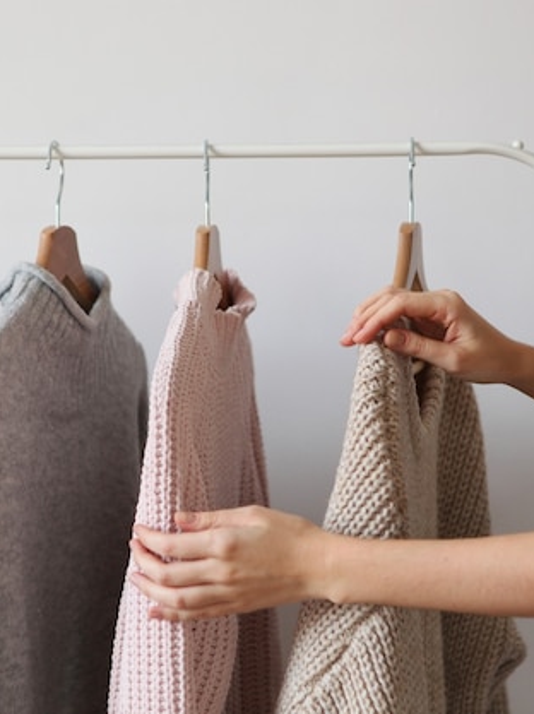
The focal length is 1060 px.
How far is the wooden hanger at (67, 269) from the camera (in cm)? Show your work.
Opposite edges: (51, 225), (87, 313)
Physical span ≈ 9.5 cm
Span in the image = √((87 − 51)² + (313 − 225)²) = 95 px
Distance = focal length × physical span / span in the image = 1060 × 9.5 / 95 = 106.0 cm
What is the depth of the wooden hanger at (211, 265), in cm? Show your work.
Opposite edges: (202, 224), (220, 308)
Physical span ≈ 8.4 cm
Span in the image = √((220 − 202)² + (308 − 224)²) = 86 px
Distance = focal length × physical span / span in the image = 1060 × 8.4 / 86 = 103.5 cm
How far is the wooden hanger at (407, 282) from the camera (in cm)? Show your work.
Opposite edges: (413, 221), (413, 373)
Physical span ≈ 14.8 cm
Span in the image = 373 − 221 = 152 px
Distance = focal length × physical span / span in the image = 1060 × 14.8 / 152 = 103.2 cm
